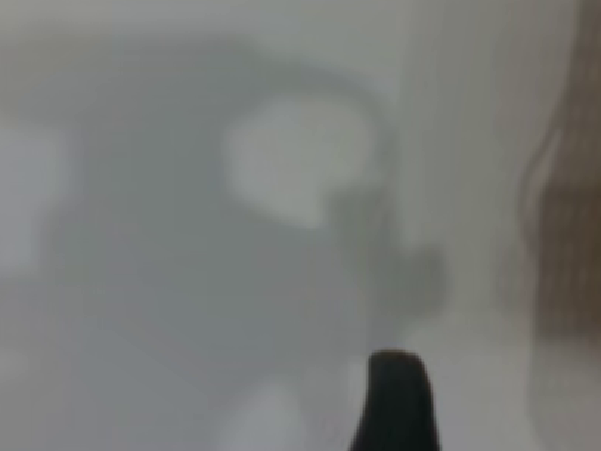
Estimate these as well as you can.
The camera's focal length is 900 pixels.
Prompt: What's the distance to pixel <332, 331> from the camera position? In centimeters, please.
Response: About 31.6 cm from the camera.

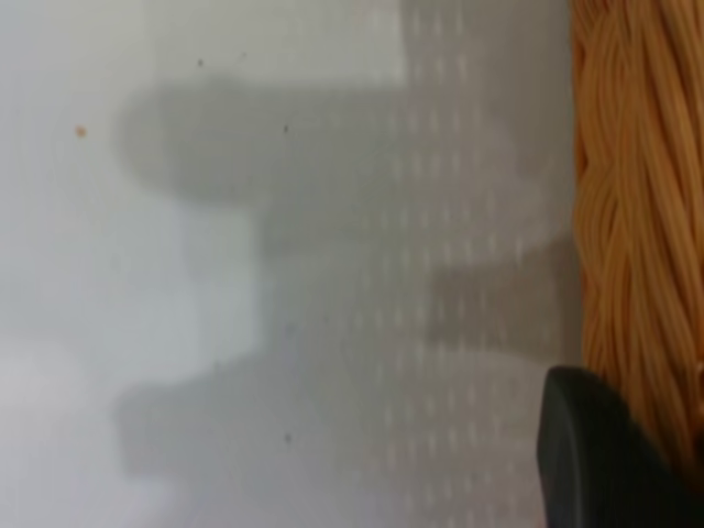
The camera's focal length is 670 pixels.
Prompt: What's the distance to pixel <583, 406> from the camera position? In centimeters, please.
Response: About 11.3 cm from the camera.

